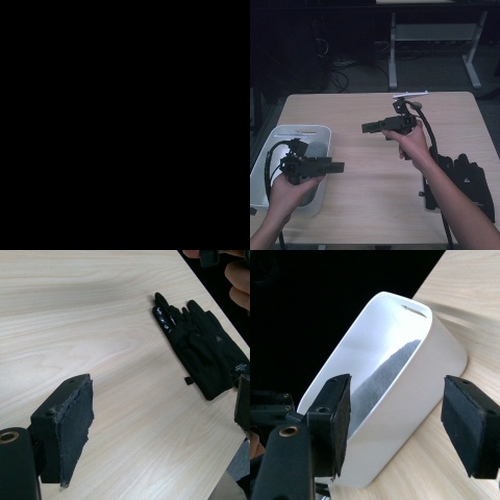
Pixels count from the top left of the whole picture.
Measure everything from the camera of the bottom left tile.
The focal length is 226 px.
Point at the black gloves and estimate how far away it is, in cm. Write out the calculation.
Position in the image: (200, 346)
Edge pixels: (171, 305), (232, 387)
Span in the image = sqrt((232 - 171)^2 + (387 - 305)^2) = 102 px
True span: about 18.8 cm
Distance from the camera = focal length * true span / span in the image = 226 * 18.8 / 102 = 41.7 cm
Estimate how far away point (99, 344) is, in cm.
30.9
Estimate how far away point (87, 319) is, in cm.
31.7
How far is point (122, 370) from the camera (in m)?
0.310
